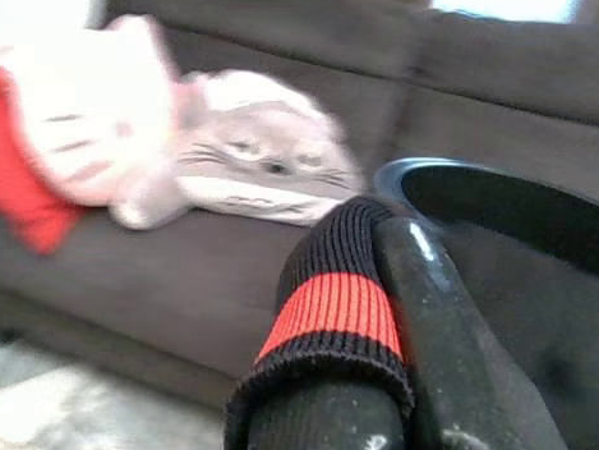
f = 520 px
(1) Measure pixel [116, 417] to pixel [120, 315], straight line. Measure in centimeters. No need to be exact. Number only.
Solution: 23
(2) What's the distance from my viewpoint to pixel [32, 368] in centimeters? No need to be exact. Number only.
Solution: 109
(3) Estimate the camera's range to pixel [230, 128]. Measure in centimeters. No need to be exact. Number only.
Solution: 101
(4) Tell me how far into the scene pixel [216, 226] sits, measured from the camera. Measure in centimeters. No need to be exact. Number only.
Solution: 98
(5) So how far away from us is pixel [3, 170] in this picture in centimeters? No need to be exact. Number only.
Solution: 86
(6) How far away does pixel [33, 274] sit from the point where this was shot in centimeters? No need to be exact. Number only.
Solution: 93
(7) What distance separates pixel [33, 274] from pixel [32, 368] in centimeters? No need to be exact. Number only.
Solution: 28
